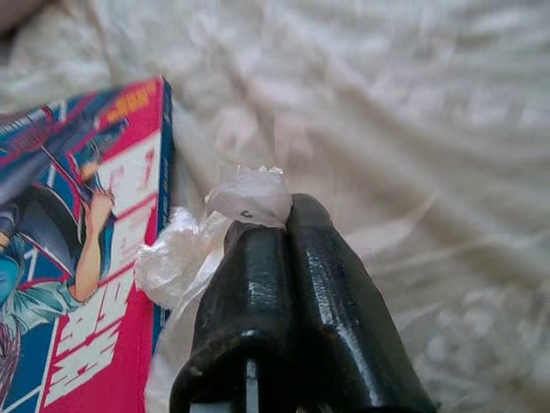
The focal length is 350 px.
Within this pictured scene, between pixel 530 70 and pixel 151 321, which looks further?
pixel 530 70

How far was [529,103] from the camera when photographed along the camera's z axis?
183 millimetres

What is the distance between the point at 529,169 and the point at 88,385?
219mm

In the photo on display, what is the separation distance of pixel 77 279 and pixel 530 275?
201 millimetres

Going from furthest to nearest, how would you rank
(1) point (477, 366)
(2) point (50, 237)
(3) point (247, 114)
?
(3) point (247, 114)
(2) point (50, 237)
(1) point (477, 366)

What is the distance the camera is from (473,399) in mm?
126

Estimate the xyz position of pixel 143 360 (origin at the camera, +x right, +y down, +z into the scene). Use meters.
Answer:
(-0.053, 0.062, 0.139)

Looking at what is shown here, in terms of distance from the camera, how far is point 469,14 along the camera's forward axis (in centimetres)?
22.5

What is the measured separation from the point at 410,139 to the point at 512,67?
8.1 centimetres

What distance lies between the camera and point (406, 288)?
0.14 metres

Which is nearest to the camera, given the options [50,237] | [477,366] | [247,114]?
[477,366]

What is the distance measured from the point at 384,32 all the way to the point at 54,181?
0.23 meters

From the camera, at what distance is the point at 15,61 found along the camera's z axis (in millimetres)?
288

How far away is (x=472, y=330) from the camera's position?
13.4 centimetres

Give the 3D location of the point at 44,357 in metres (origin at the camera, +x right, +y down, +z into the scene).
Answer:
(-0.100, 0.066, 0.150)

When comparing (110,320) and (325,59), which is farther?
(325,59)

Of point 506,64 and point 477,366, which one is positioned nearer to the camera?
point 477,366

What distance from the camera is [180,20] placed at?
27.9 cm

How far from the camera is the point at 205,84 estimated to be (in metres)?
0.23

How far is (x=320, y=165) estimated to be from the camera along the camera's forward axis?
0.18m

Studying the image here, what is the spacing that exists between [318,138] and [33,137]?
183 mm

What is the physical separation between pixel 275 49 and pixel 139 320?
7.56 inches

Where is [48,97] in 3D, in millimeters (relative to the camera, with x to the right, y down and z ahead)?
(-166, -80, 252)
